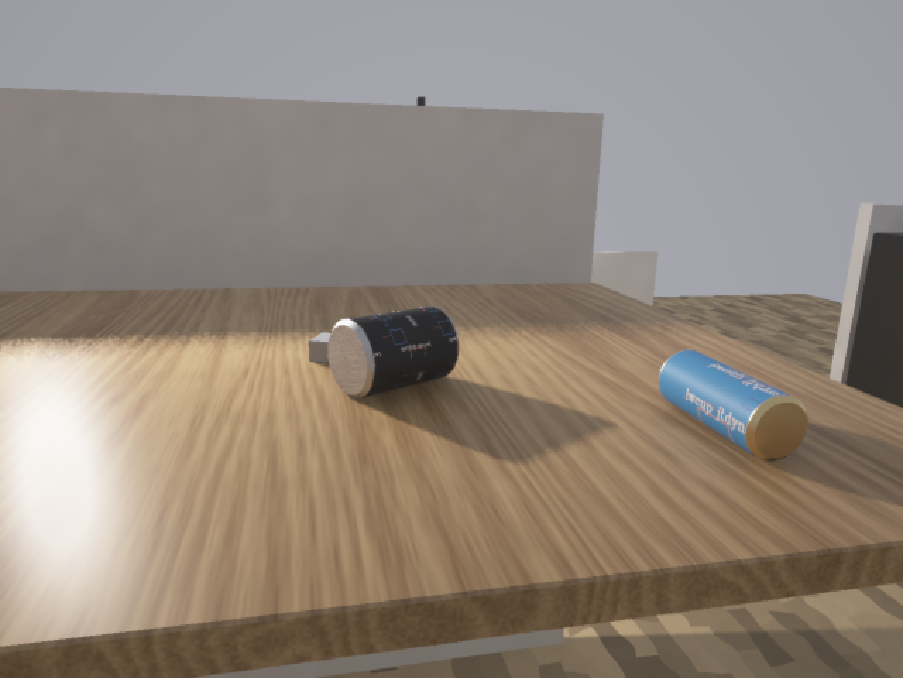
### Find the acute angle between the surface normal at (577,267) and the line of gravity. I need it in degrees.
90 deg

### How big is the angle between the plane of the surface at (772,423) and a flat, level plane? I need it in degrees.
90 deg

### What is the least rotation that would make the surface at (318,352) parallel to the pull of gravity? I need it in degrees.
0 deg

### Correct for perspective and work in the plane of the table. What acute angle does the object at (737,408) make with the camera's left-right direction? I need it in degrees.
77 deg

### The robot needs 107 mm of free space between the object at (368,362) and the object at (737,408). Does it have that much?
Yes

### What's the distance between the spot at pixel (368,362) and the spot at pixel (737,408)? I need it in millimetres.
303 mm

